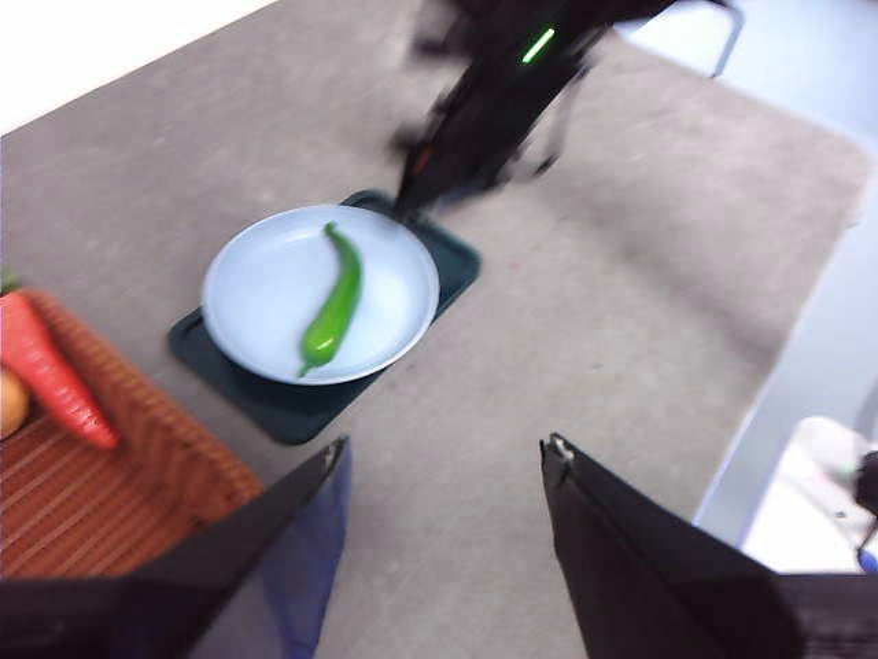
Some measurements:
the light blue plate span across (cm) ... 20.6
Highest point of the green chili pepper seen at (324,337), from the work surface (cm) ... 2.6
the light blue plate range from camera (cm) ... 57.6
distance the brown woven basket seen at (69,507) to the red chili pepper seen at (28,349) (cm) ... 11.7
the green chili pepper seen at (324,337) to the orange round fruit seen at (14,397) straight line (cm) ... 22.3
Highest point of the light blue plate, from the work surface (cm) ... 1.8
